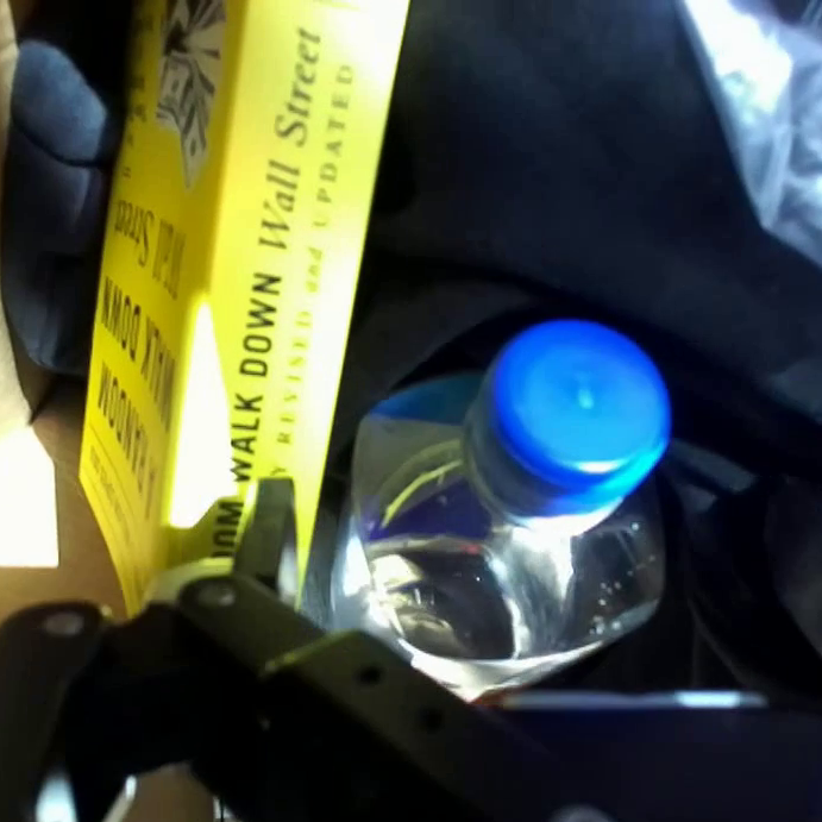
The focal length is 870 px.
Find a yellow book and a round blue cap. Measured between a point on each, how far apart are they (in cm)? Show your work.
Yellow book: at (261, 73), depth ≈ 15.2 cm
Round blue cap: at (578, 414), depth ≈ 14.5 cm
Gap across the image ≈ 8.0 cm
Depth gap = 15.2 − 14.5 = 0.7 cm
Straight-line distance = √(gap across the image² + depth gap²) = √(8.0² + 0.7²) = 8.0 cm
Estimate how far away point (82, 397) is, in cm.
40.6
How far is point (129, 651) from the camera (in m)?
0.112
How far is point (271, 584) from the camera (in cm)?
12.7
